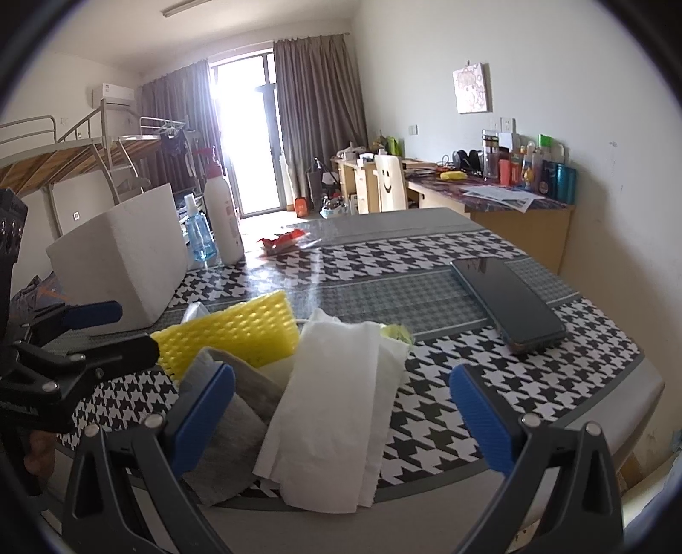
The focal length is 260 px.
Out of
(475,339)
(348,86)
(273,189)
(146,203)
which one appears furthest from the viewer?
(273,189)

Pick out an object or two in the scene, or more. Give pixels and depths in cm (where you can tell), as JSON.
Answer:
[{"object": "dark phone", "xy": [507, 303], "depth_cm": 22.5}, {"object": "white pump bottle", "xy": [224, 217], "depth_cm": 37.5}, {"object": "white paper towel", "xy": [337, 409], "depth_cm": 13.7}, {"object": "grey cloth", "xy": [230, 431], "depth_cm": 12.8}, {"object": "yellow foam net", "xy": [239, 333]}, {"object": "white foam box", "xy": [124, 264], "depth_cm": 22.9}]

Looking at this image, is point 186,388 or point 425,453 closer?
point 186,388

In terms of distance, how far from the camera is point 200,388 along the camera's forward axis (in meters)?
0.080

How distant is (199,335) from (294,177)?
3.732 meters

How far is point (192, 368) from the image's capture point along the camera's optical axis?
0.395 feet

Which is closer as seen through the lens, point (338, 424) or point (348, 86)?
point (338, 424)

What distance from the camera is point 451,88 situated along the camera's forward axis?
1192 millimetres

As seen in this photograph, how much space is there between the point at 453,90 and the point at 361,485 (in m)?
1.888

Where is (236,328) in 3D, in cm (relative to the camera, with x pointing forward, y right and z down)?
(17.3, -7.4, 2.7)

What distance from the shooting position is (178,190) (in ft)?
10.525

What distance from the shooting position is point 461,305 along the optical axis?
0.255 metres

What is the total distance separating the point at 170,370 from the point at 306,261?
26.1cm

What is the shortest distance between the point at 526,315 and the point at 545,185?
0.935 m

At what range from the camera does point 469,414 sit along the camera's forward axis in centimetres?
8.3

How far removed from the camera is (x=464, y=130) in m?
1.250

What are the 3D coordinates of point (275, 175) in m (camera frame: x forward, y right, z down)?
(3.582, -0.991, -1.729)

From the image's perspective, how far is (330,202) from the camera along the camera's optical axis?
2.651 m
